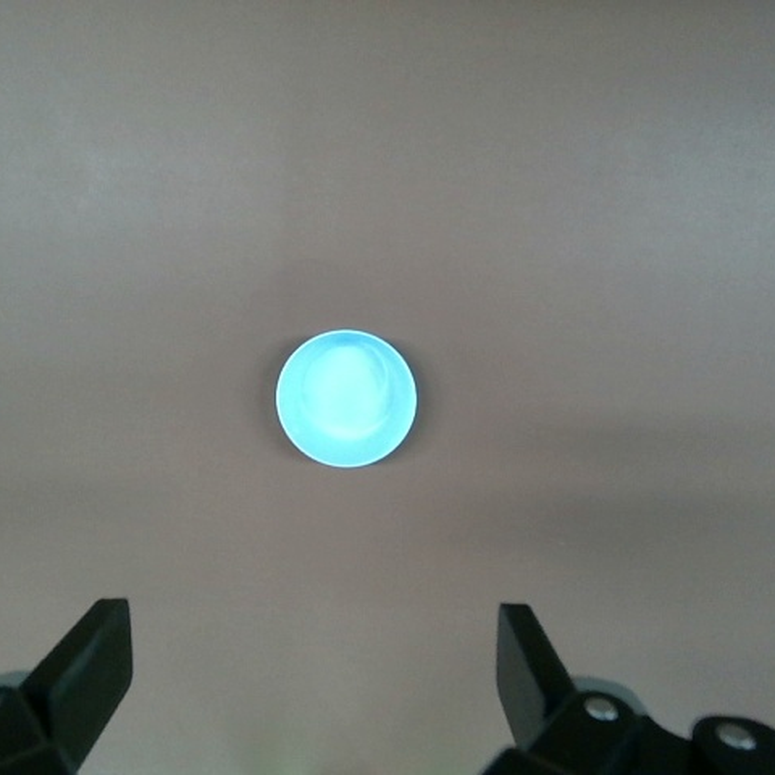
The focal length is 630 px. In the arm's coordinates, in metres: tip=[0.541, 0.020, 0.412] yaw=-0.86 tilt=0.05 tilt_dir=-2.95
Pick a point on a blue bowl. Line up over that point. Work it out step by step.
Blue bowl: pixel (347, 401)
Where the gripper would land: (356, 381)
Error right in the picture ~ -0.008 m
Error up in the picture ~ -0.018 m
Picture right, in the arm's axes = (cos(yaw), sin(yaw)) = (cos(-0.86), sin(-0.86)) = (0.652, -0.758)
Picture up, in the arm's axes = (-sin(yaw), cos(yaw)) = (0.758, 0.652)
Move = error right * picture right + error up * picture up = -0.008 * (0.652, -0.758) + (-0.018) * (0.758, 0.652) = (-0.019, -0.006) m
Target = tip + move = (0.541, 0.020) + (-0.019, -0.006) = (0.522, 0.014) m
Distance to move = sqrt((-0.019)**2 + (-0.006)**2) = 0.01992 m
Lined up already (within 0.02 m)? 0.01992 < 0.02, so yes
